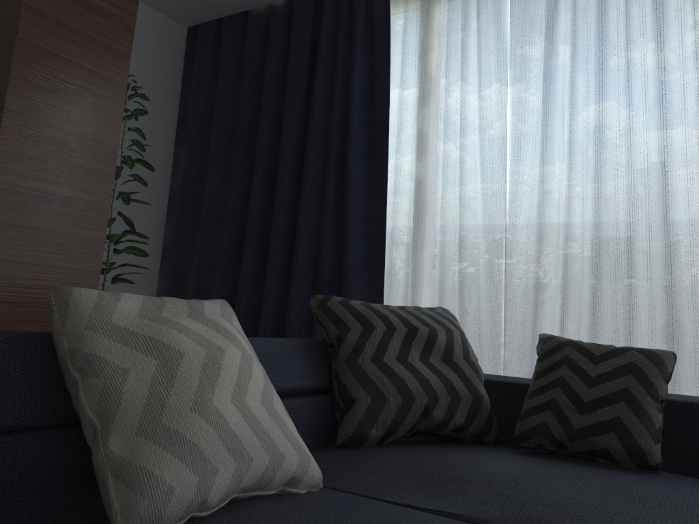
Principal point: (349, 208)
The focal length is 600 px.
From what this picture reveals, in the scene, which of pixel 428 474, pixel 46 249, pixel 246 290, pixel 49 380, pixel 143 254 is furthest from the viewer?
pixel 246 290

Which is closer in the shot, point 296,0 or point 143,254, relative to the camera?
point 143,254

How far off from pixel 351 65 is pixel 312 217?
86cm

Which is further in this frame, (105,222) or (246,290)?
(246,290)

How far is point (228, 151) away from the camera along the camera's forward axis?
3.74 metres

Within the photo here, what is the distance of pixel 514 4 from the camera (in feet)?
9.76

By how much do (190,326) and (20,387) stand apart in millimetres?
302

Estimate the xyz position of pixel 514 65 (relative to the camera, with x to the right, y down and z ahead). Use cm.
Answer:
(80, -69, 291)

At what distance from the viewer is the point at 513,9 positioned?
117 inches

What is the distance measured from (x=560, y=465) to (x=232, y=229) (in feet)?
7.91

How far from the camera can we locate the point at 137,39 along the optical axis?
148 inches

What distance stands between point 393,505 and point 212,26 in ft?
11.3

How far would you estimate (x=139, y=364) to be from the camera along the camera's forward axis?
3.42 ft

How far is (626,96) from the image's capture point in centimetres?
260

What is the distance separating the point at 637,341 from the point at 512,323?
1.66ft

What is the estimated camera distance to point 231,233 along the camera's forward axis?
3.55 meters

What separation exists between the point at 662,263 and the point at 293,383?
1.59m

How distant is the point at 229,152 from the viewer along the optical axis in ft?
12.2

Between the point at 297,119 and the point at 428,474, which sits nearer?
the point at 428,474

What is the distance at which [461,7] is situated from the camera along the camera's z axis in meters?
3.09

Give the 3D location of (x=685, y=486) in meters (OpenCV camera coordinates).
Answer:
(0.80, 0.66, 1.43)

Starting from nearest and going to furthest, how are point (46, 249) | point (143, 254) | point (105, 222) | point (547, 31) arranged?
point (46, 249) < point (105, 222) < point (547, 31) < point (143, 254)

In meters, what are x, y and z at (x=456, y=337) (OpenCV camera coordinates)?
(0.35, 0.43, 2.00)
